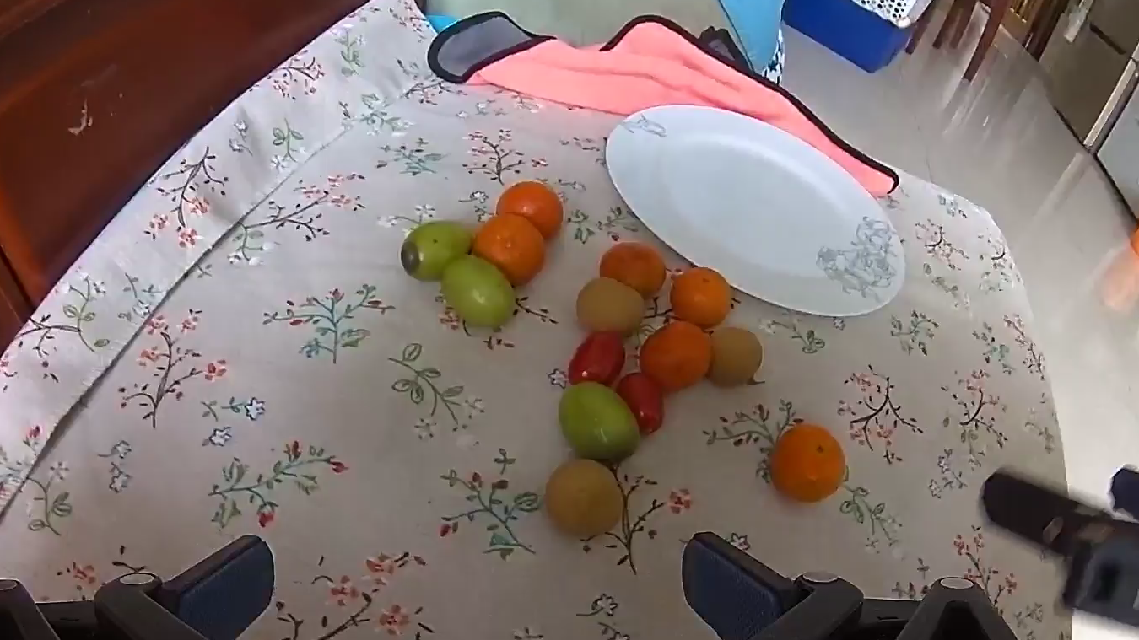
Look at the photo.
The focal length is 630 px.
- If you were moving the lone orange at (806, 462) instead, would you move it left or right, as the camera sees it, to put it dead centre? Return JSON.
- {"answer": "left"}
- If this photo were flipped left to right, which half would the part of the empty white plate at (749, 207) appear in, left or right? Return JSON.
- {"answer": "left"}
